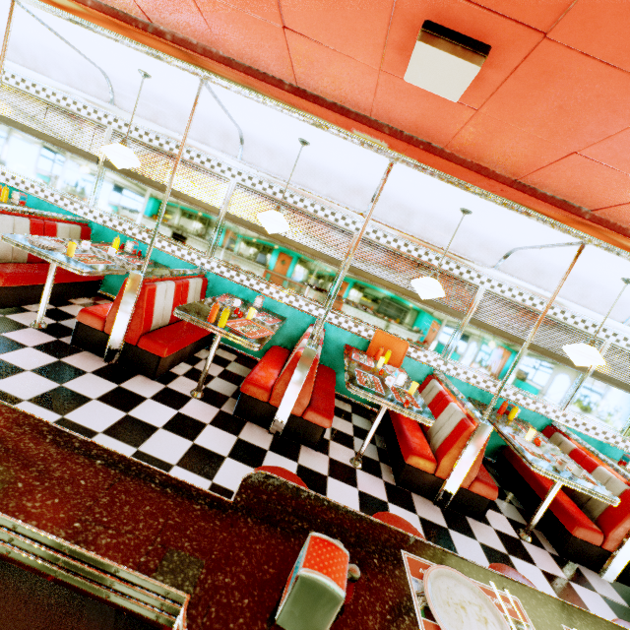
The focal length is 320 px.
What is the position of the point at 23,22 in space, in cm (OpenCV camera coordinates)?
(-338, -339, 365)

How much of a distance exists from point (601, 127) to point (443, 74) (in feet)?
2.96

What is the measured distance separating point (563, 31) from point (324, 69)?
148cm

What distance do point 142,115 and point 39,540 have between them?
213 inches

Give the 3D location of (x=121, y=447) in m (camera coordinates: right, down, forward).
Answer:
(-1.55, 1.06, 2.53)

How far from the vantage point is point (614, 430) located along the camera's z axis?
488cm

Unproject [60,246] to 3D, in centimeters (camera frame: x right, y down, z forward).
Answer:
(-282, -76, 349)

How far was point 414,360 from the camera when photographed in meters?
4.92

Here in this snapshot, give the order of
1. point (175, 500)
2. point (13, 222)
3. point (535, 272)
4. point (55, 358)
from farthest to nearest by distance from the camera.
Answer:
point (535, 272) > point (13, 222) > point (55, 358) > point (175, 500)

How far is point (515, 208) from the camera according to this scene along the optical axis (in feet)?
8.78

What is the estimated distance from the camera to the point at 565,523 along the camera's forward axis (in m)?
3.59

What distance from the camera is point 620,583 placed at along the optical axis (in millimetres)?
3527

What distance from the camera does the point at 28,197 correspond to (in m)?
4.96

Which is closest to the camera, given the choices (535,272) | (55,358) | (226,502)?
(226,502)

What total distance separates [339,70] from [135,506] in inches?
105

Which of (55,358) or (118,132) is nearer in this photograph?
(55,358)

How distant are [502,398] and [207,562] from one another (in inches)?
205

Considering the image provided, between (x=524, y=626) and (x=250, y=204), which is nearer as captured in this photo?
(x=524, y=626)

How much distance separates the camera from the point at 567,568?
3391 mm

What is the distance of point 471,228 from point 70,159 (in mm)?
6013

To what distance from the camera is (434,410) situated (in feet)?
13.6

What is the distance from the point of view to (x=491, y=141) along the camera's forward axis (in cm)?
225

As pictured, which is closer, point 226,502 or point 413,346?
point 226,502
